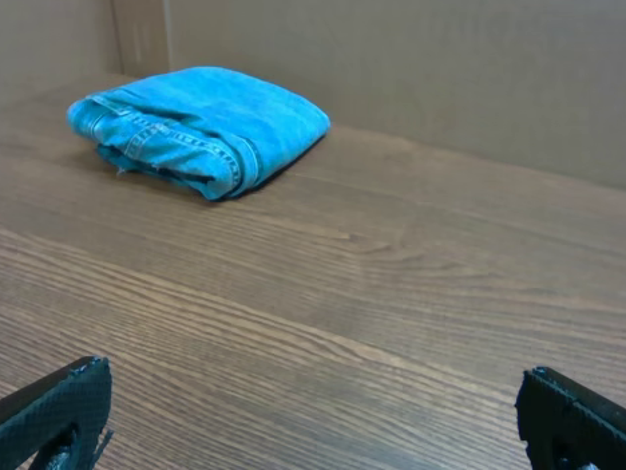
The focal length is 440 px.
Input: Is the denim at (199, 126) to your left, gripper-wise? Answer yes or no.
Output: Yes
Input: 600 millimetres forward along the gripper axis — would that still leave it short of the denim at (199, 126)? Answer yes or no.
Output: No
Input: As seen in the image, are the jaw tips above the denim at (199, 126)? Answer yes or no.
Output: No
